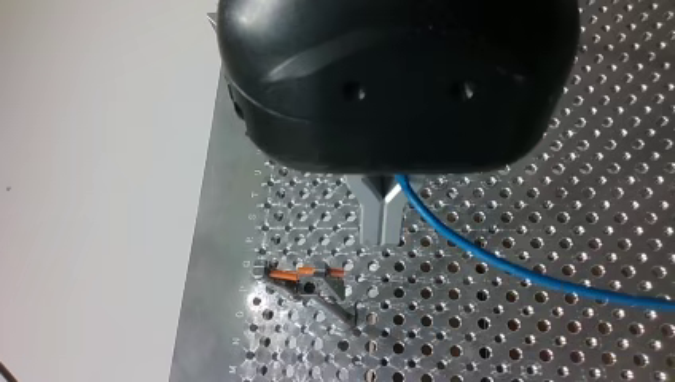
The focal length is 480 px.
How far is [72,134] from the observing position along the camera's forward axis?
0.47 m

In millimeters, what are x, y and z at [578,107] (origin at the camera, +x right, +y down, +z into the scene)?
(186, -78, 384)

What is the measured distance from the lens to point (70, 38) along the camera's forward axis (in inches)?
20.74

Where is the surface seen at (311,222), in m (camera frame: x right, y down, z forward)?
(-0.025, 0.013, 0.387)

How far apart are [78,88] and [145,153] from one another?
4.73 inches

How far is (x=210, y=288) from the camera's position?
1.276 feet

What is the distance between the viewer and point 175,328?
38.4 cm

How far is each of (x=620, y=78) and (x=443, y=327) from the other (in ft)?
0.80

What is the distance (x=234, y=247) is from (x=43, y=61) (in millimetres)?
323

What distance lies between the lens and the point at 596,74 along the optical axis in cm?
39.3

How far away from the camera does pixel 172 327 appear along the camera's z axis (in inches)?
15.15

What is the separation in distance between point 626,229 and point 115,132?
0.45 m

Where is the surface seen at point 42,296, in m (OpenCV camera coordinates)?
(-0.255, 0.077, 0.412)

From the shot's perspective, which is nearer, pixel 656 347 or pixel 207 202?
pixel 656 347

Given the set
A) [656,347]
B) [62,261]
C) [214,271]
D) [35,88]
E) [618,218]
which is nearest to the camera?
[656,347]

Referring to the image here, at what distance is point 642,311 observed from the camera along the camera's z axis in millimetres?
329

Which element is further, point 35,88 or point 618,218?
point 35,88

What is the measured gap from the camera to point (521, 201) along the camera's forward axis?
0.37 meters

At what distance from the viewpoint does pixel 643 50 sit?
39.5 centimetres

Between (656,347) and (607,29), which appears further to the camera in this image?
(607,29)

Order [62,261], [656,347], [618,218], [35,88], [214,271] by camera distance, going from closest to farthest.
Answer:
[656,347], [618,218], [214,271], [62,261], [35,88]

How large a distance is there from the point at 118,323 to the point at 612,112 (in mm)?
427

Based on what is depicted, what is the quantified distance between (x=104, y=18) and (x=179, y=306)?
34.2 centimetres
